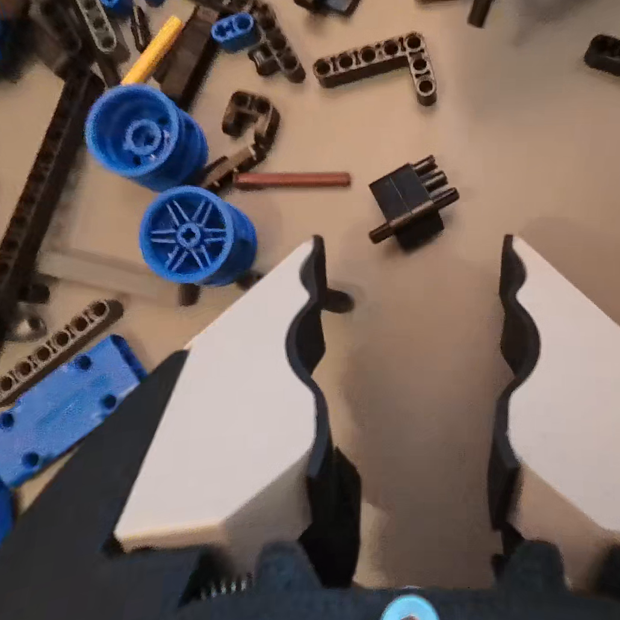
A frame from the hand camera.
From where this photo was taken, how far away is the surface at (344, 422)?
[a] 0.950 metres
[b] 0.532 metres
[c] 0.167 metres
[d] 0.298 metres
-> c
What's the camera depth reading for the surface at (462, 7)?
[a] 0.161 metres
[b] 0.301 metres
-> a
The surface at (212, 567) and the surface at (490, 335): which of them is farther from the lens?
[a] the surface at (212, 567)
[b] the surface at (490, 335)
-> b
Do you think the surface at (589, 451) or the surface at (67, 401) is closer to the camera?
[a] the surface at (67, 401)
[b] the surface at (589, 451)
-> b
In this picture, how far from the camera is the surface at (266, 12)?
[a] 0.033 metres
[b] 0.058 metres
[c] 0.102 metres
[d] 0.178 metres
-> d
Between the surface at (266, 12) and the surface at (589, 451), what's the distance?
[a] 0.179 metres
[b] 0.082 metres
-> a
